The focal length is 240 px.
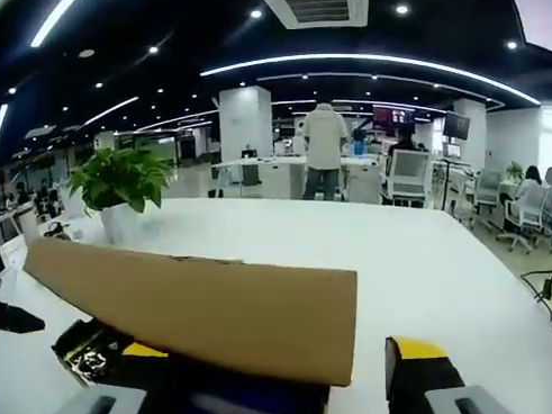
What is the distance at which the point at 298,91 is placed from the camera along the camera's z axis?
5777mm

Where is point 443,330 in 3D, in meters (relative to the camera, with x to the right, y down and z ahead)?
(0.262, 0.183, 0.261)

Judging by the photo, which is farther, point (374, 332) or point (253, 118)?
point (253, 118)

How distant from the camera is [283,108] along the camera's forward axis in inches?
236.32

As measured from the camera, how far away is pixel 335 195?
3.066 m

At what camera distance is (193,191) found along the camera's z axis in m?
4.761

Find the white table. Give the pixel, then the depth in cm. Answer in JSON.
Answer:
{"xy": [440, 284], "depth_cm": 37.8}

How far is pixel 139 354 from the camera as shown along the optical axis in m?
0.069

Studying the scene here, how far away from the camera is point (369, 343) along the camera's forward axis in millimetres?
268

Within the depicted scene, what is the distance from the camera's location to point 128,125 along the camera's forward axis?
5.599 m

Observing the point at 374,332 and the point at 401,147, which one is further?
the point at 401,147

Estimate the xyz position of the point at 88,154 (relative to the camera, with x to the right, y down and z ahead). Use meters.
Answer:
(-5.348, -1.669, 5.097)

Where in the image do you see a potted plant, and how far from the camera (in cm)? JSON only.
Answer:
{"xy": [120, 181], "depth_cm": 59.5}

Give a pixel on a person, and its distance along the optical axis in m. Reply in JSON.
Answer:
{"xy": [325, 150], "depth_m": 2.590}

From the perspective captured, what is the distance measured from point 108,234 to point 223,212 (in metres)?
0.454

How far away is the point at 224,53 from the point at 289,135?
10.287 feet

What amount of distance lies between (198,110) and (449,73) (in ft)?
19.641

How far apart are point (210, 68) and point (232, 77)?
94.8 cm

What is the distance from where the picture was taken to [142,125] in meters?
5.648

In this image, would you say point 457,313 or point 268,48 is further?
point 268,48
